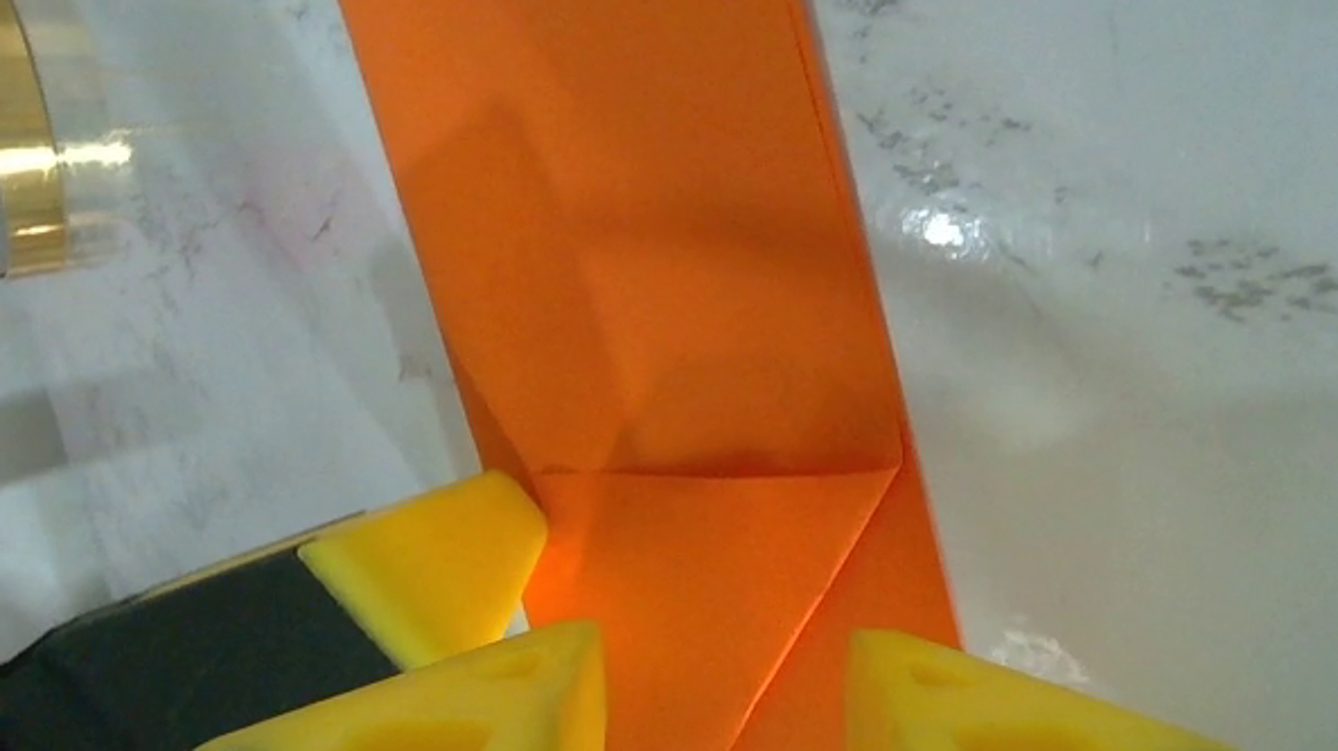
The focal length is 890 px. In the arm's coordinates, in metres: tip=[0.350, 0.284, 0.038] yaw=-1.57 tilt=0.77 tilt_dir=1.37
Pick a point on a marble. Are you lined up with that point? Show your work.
Marble: at (1131, 19)
Where the gripper would land, going straight down: (865, 579)
Error right in the picture ~ 0.024 m
Error up in the picture ~ 0.065 m
Picture right, in the arm's axes = (cos(yaw), sin(yaw)) = (cos(-1.57), sin(-1.57)) = (0.001, -1.000)
Picture up, in the arm's axes = (-sin(yaw), cos(yaw)) = (1.000, 0.001)
Move = error right * picture right + error up * picture up = 0.024 * (0.001, -1.000) + 0.065 * (1.000, 0.001) = (0.065, -0.024) m
Goal = tip + move = (0.350, 0.284) + (0.065, -0.024) = (0.415, 0.260) m
Length of the move = sqrt(0.065**2 + (-0.024)**2) = 0.069 m
Lined up (within 0.02 m)? 0.069 >= 0.02, so no
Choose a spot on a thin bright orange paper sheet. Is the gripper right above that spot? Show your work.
Thin bright orange paper sheet: at (574, 5)
Where the gripper would land, going straight down: (865, 579)
Error right in the picture ~ -0.050 m
Error up in the picture ~ 0.069 m
Picture right, in the arm's axes = (cos(yaw), sin(yaw)) = (cos(-1.57), sin(-1.57)) = (0.001, -1.000)
Picture up, in the arm's axes = (-sin(yaw), cos(yaw)) = (1.000, 0.001)
Move = error right * picture right + error up * picture up = -0.050 * (0.001, -1.000) + 0.069 * (1.000, 0.001) = (0.069, 0.050) m
Goal = tip + move = (0.350, 0.284) + (0.069, 0.050) = (0.419, 0.334) m
Length of the move = sqrt(0.069**2 + 0.050**2) = 0.085 m
Lined up (within 0.02 m)? 0.085 >= 0.02, so no
